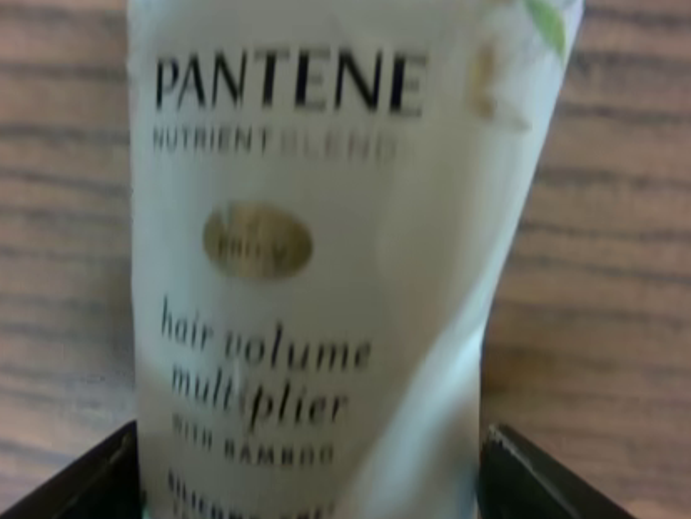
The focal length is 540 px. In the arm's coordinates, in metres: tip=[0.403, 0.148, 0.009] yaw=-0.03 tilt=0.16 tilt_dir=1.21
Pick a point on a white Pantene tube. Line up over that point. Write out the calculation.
White Pantene tube: at (346, 79)
Spot straight below the gripper: (312, 453)
Error right in the image ≈ 0.003 m
Error up in the image ≈ 0.062 m
Image right, in the arm's axes = (cos(yaw), sin(yaw)) = (cos(-0.03), sin(-0.03)) = (1.000, -0.030)
Image up, in the arm's axes = (-sin(yaw), cos(yaw)) = (0.030, 1.000)
Move = error right × image right + error up × image up = 0.003 × (1.000, -0.030) + 0.062 × (0.030, 1.000) = (0.005, 0.062) m
New position = tip + move = (0.403, 0.148) + (0.005, 0.062) = (0.408, 0.210) m
Distance to move = √(0.005² + 0.062²) = 0.062 m
Lined up before moving (within 0.02 m)? 0.062 ≥ 0.02, so no
